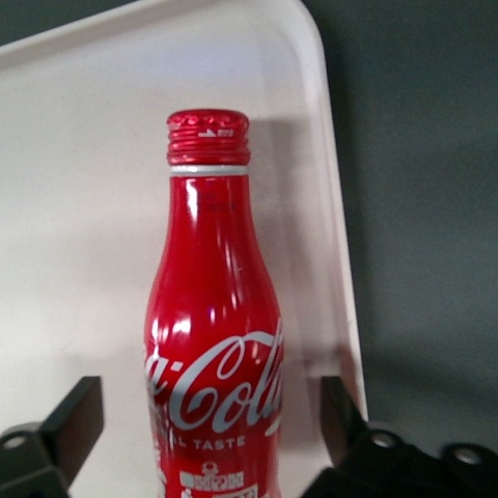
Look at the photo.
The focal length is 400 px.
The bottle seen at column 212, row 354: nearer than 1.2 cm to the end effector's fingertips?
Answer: no
